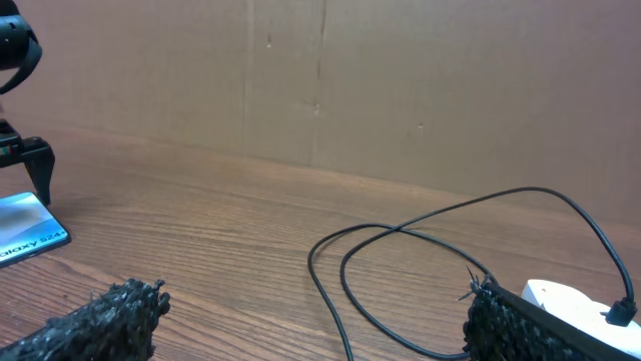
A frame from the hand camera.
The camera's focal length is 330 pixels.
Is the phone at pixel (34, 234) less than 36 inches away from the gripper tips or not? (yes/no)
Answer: Yes
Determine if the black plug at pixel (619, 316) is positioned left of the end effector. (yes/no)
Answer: No
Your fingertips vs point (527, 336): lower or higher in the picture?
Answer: The fingertips are higher in the picture.
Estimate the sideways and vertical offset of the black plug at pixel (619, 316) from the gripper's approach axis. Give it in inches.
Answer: Shift 10 inches right and 6 inches down.
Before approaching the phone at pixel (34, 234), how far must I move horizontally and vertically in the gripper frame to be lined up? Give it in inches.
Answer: You'd move 13 inches left and 6 inches down.
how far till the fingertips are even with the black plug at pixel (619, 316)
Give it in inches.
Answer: Estimated 5 inches.
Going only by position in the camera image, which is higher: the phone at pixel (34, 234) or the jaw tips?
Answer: The phone at pixel (34, 234) is higher in the camera image.
